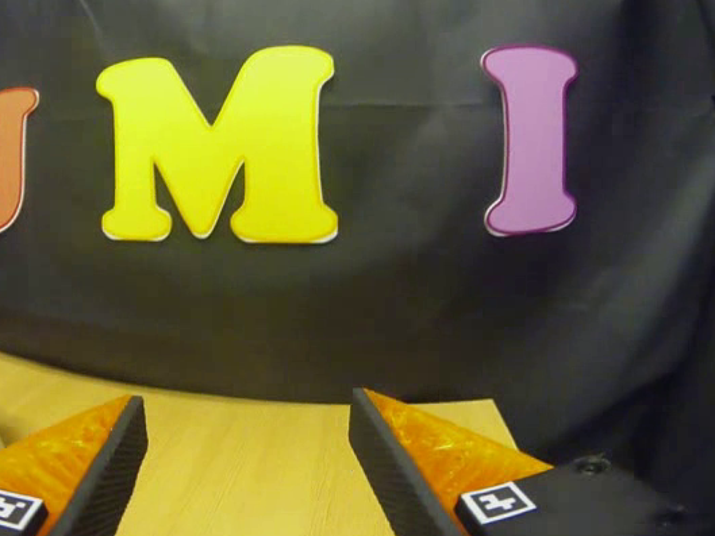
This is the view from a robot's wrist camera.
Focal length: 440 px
[request] depth from camera for the surface at <488, 30>
[reply] 21.0in
[request] Estimate depth: the surface at <427, 142>.
[reply] 22.3in
[request] What's the range from the camera to the surface at <118, 104>?
[reply] 20.8in
